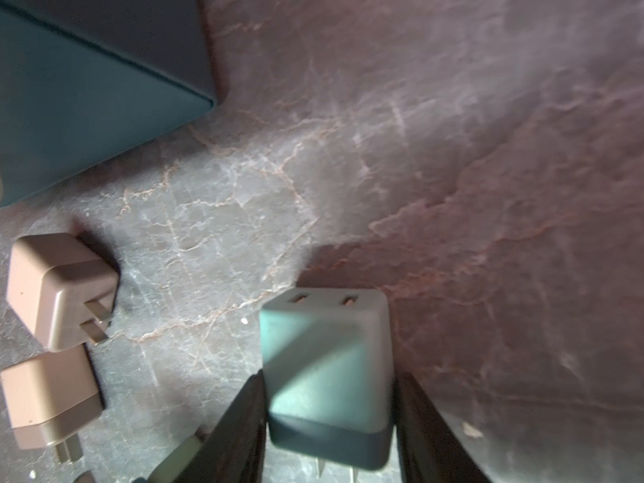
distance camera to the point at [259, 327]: 12 cm
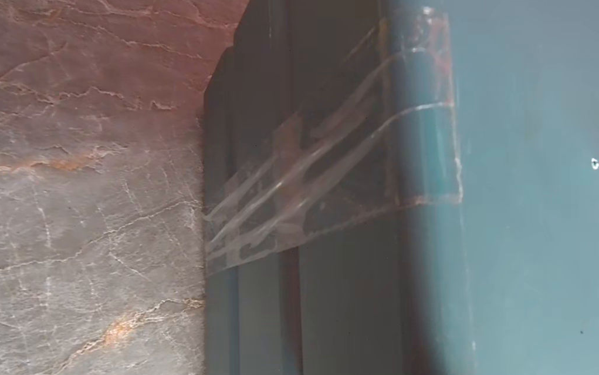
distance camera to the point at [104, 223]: 27 cm
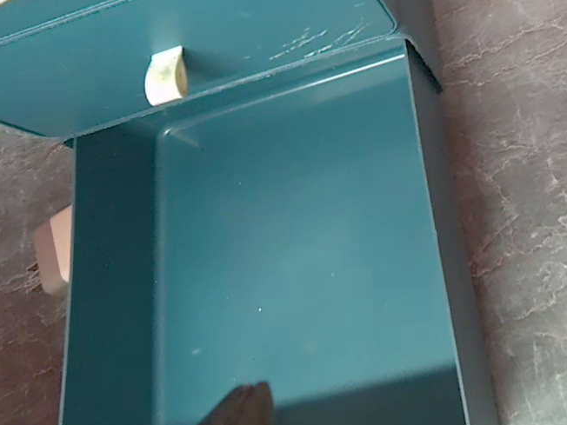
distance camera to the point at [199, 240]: 38 cm
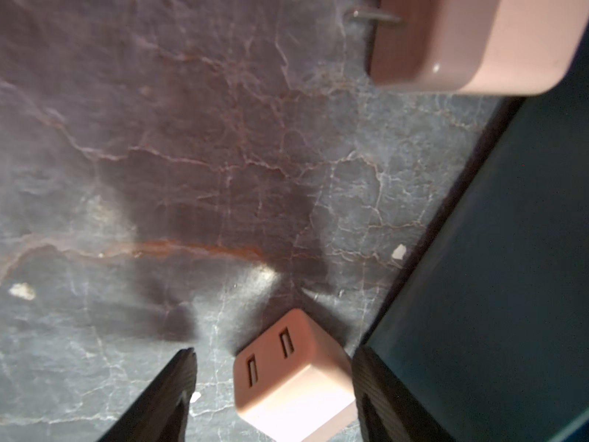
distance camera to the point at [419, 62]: 6 cm
